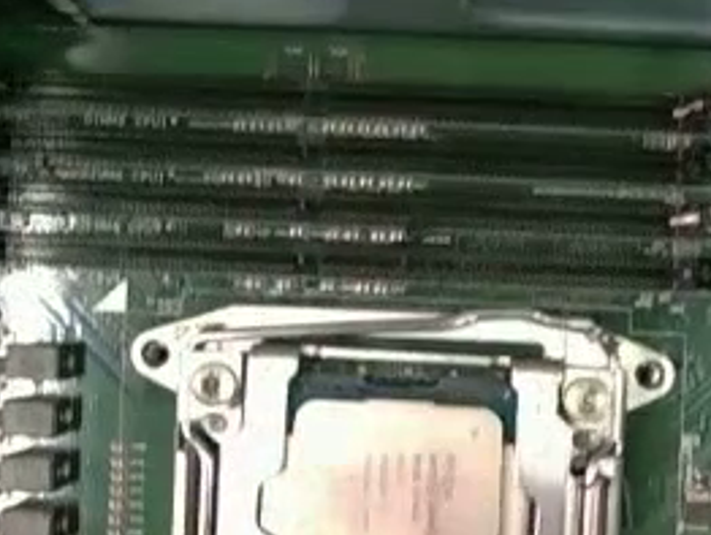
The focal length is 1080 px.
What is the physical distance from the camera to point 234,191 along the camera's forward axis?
8.14 inches

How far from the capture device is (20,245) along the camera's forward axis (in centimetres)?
20.9

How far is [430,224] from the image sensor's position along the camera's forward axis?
8.04 inches

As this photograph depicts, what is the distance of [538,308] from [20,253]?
9.9cm

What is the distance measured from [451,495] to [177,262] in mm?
68

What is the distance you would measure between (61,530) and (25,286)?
0.154 ft

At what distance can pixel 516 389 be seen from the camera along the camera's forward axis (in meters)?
0.20

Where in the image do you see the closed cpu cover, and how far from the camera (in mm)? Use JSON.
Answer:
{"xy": [576, 503], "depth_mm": 195}

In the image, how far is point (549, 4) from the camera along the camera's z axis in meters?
0.19

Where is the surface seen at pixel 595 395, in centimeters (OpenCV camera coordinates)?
(4.5, 2.4, 19.7)

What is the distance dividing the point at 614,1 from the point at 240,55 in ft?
0.23

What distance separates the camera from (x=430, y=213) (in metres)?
0.20

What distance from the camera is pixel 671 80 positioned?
0.661ft

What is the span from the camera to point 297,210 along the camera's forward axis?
8.10 inches

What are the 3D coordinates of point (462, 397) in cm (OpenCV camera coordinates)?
(2.0, 2.4, 19.9)
